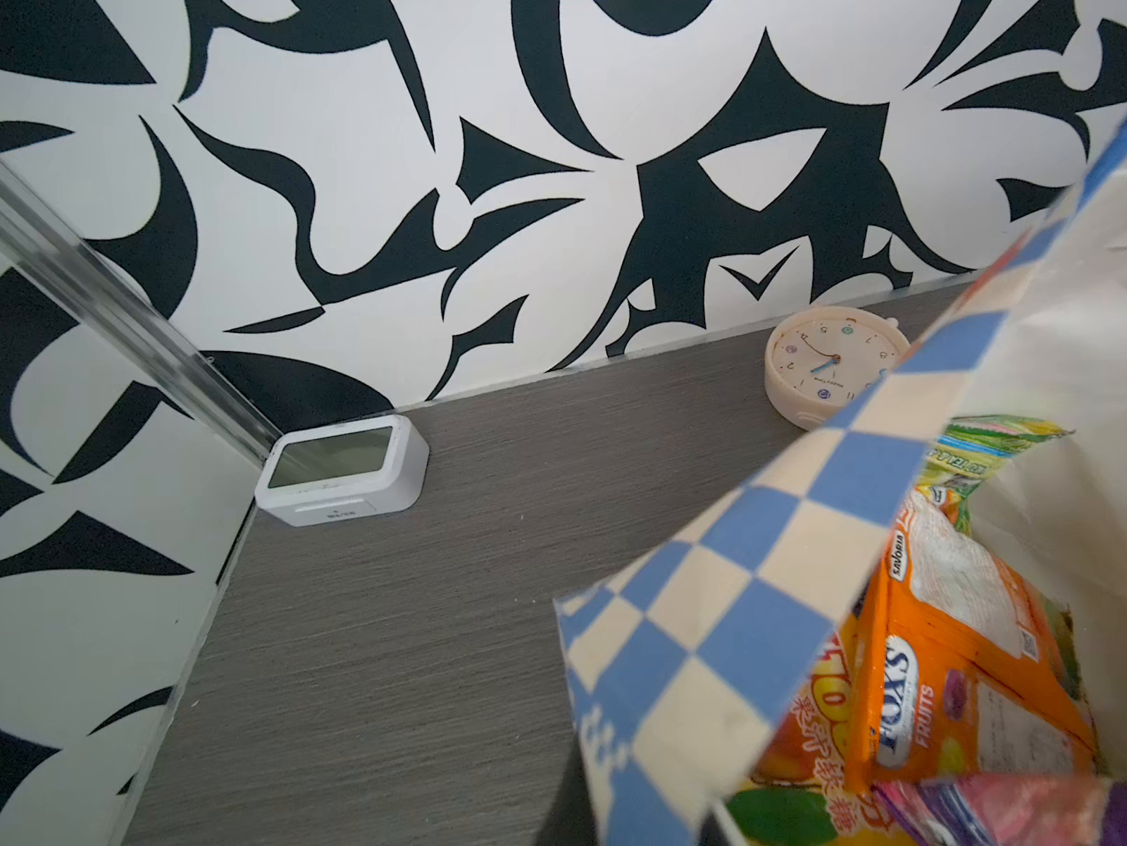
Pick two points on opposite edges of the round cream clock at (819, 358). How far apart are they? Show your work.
Physical size ≈ 13.1 cm
Opposite edges: (769, 399), (875, 314)
Size in pixels = √((875 - 769)² + (399 - 314)²) = 136 px
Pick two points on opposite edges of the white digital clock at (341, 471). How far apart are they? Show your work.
Physical size ≈ 8.5 cm
Opposite edges: (334, 425), (349, 518)
Size in pixels = √((349 - 334)² + (518 - 425)²) = 94 px
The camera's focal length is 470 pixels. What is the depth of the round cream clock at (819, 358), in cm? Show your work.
Distance from the camera = focal length · physical size / size in pixels = 470 · 13.1 / 136 = 45.3 cm
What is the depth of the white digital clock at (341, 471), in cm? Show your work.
Distance from the camera = focal length · physical size / size in pixels = 470 · 8.5 / 94 = 42.5 cm
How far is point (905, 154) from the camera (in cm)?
45.4
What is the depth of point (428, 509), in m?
0.437
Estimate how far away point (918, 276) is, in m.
0.545
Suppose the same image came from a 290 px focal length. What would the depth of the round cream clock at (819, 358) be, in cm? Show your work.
Distance from the camera = focal length · physical size / size in pixels = 290 · 13.1 / 136 = 27.9 cm
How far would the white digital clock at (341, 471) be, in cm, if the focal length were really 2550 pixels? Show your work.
Distance from the camera = focal length · physical size / size in pixels = 2550 · 8.5 / 94 = 230.6 cm
